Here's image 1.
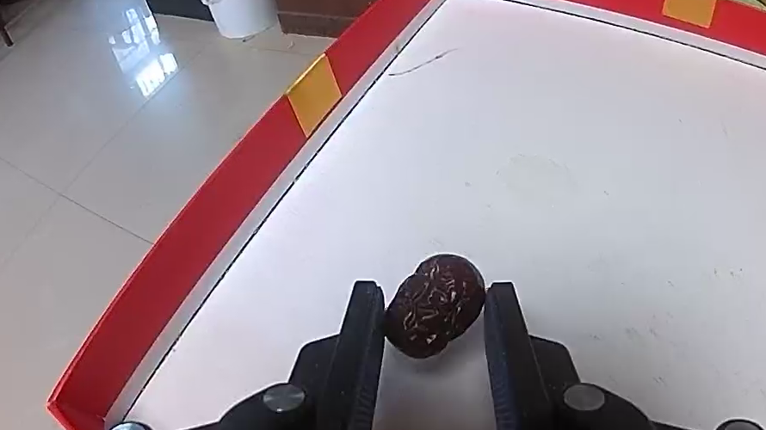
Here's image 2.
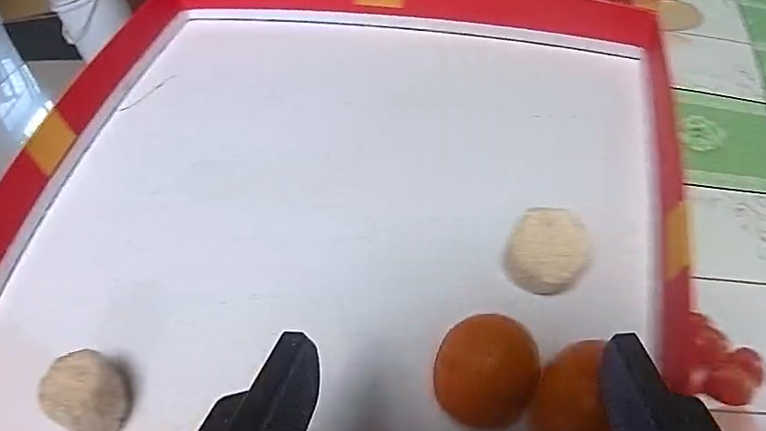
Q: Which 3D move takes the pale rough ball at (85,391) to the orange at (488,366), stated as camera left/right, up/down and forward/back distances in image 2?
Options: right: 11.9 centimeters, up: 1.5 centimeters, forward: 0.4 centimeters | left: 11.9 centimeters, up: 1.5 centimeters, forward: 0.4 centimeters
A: right: 11.9 centimeters, up: 1.5 centimeters, forward: 0.4 centimeters
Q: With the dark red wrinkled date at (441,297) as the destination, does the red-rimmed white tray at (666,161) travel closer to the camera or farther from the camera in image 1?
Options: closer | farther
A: closer
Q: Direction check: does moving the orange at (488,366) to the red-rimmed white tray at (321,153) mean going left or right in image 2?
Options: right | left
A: left
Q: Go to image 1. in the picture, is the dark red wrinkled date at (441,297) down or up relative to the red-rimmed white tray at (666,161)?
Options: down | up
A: down
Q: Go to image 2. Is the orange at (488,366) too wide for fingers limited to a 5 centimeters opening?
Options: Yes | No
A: No
